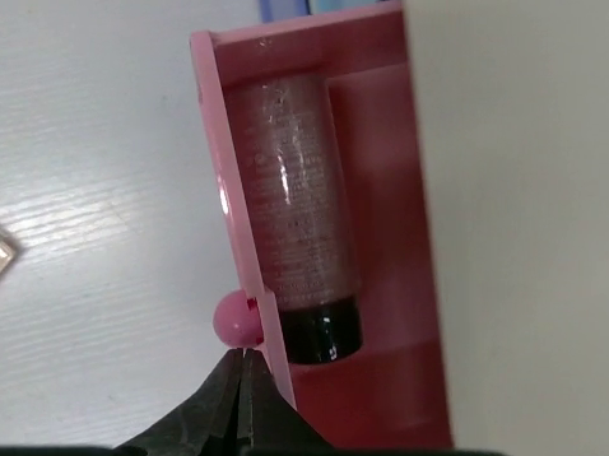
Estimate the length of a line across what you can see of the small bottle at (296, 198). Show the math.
Physical size ≈ 10.3 cm
Edges: (272, 79), (329, 361)
Apparent size = √((329 - 272)² + (361 - 79)²) = 288 px
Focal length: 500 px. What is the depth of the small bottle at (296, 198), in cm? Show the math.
Depth = focal length · physical size / apparent size = 500 · 10.3 / 288 = 17.9 cm
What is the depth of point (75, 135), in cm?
25.0
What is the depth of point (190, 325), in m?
0.279
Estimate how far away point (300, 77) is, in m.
0.173
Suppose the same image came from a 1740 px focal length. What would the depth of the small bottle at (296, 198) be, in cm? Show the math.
Depth = focal length · physical size / apparent size = 1740 · 10.3 / 288 = 62.2 cm
